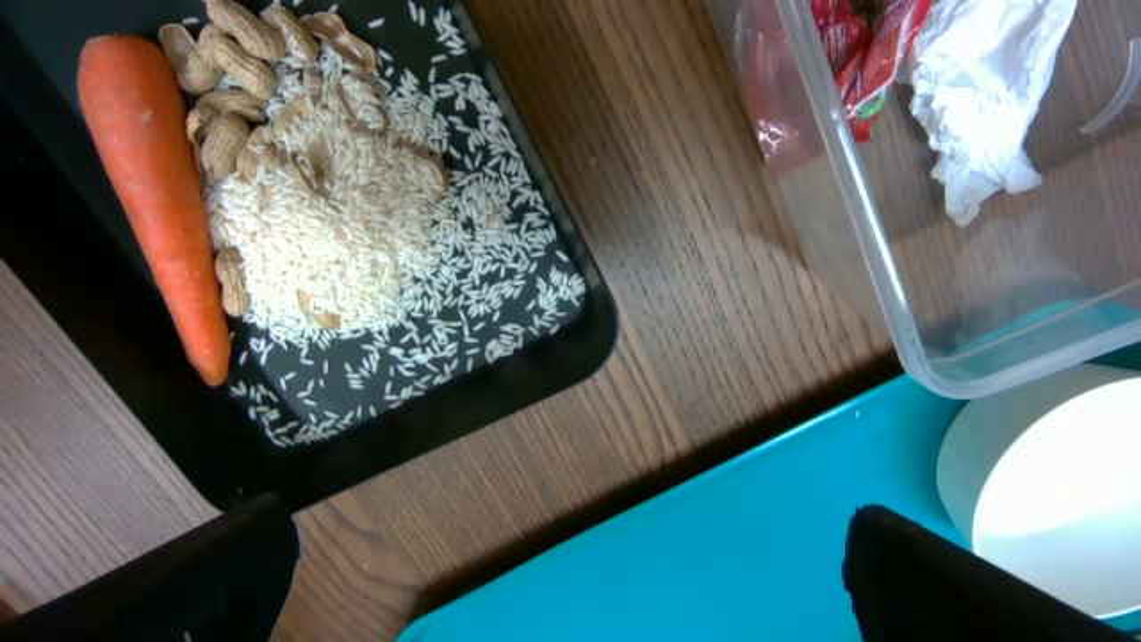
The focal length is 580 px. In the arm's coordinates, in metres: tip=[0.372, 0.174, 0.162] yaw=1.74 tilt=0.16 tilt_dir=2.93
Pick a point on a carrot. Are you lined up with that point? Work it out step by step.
Carrot: pixel (132, 106)
Where the gripper would land: (549, 285)
Gap right in the image ≈ -0.145 m
Gap up in the image ≈ 0.070 m
Image right, in the arm's axes = (cos(yaw), sin(yaw)) = (cos(1.74), sin(1.74)) = (-0.168, 0.986)
Image up, in the arm's axes = (-sin(yaw), cos(yaw)) = (-0.986, -0.168)
Move = gap right · image right + gap up · image up = -0.145 · (-0.168, 0.986) + 0.070 · (-0.986, -0.168) = (-0.045, -0.155) m
New position = tip + move = (0.372, 0.174) + (-0.045, -0.155) = (0.327, 0.019) m
Distance to move = √((-0.045)² + (-0.155)²) = 0.161 m
Lined up (within 0.02 m)? 0.161 ≥ 0.02, so no
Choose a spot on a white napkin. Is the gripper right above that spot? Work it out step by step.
White napkin: pixel (988, 41)
Where the gripper would land: (549, 285)
Gap right in the image ≈ 0.155 m
Gap up in the image ≈ 0.095 m
Image right, in the arm's axes = (cos(yaw), sin(yaw)) = (cos(1.74), sin(1.74)) = (-0.168, 0.986)
Image up, in the arm's axes = (-sin(yaw), cos(yaw)) = (-0.986, -0.168)
Move = gap right · image right + gap up · image up = 0.155 · (-0.168, 0.986) + 0.095 · (-0.986, -0.168) = (-0.120, 0.137) m
New position = tip + move = (0.372, 0.174) + (-0.120, 0.137) = (0.252, 0.311) m
Distance to move = √((-0.120)² + 0.137²) = 0.182 m
Lined up (within 0.02 m)? 0.182 ≥ 0.02, so no
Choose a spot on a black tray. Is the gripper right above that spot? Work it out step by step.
Black tray: pixel (68, 250)
Where the gripper would land: (549, 285)
Gap right in the image ≈ -0.189 m
Gap up in the image ≈ 0.018 m
Image right, in the arm's axes = (cos(yaw), sin(yaw)) = (cos(1.74), sin(1.74)) = (-0.168, 0.986)
Image up, in the arm's axes = (-sin(yaw), cos(yaw)) = (-0.986, -0.168)
Move = gap right · image right + gap up · image up = -0.189 · (-0.168, 0.986) + 0.018 · (-0.986, -0.168) = (0.014, -0.189) m
New position = tip + move = (0.372, 0.174) + (0.014, -0.189) = (0.386, -0.015) m
Distance to move = √(0.014² + (-0.189)²) = 0.190 m
Lined up (within 0.02 m)? 0.190 ≥ 0.02, so no
